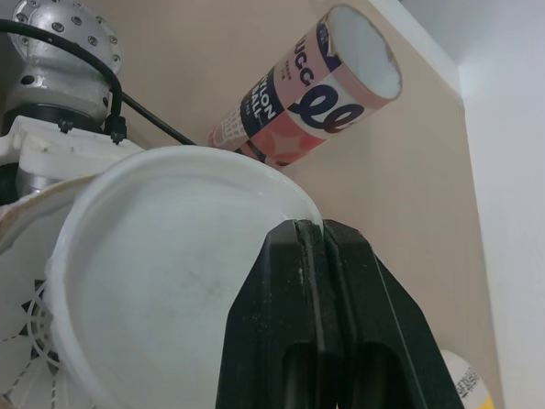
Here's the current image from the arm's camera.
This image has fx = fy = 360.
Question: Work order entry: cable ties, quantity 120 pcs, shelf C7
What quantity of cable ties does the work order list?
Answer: 120 pcs

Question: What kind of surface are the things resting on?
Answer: They are on a plain beige surface next to a white area.

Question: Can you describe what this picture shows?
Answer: A black gripper is over a round white dish-like object, with a pink and navy patterned cylinder, a patterned white piece and part of a silver machine with a black cable nearby.

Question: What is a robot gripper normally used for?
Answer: Grasping and moving objects

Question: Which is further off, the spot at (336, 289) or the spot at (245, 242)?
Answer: spot at (245, 242)

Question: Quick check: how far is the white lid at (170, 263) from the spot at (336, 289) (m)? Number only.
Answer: 0.051

